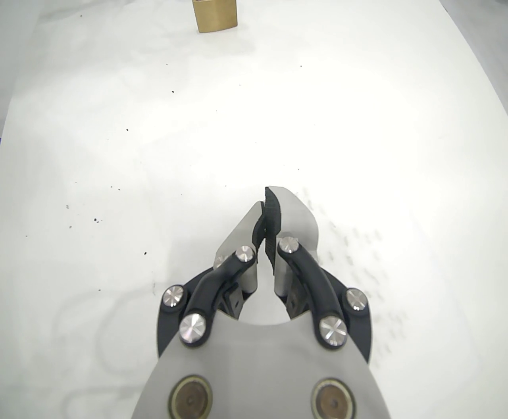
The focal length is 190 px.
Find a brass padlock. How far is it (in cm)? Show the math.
Position in the image: (215, 15)
Endpoints: (195, 16), (237, 14)
Span in pixels = sqrt((237 - 195)**2 + (16 - 14)**2) = 42 px
True span ~ 4.6 cm
Depth = focal length * true span / span in pixels = 190 * 4.6 / 42 = 20.8 cm
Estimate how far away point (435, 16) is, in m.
0.25
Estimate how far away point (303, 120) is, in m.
0.18
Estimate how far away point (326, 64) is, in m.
0.20
